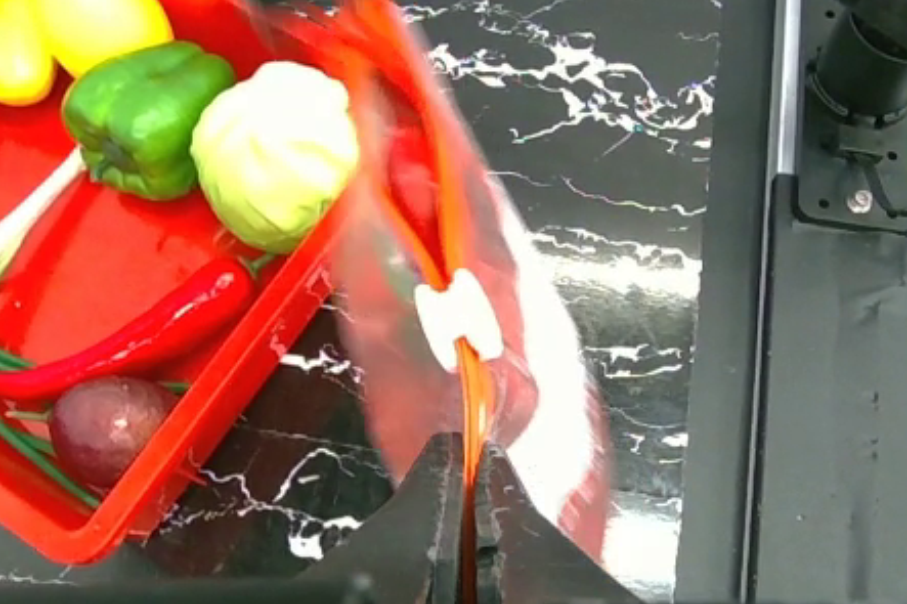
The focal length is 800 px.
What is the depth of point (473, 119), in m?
0.502
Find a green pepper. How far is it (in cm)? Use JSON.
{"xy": [132, 113], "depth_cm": 41.7}
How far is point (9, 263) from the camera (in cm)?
45.5
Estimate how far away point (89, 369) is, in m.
0.407
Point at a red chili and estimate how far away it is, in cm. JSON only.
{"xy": [218, 293], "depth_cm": 42.9}
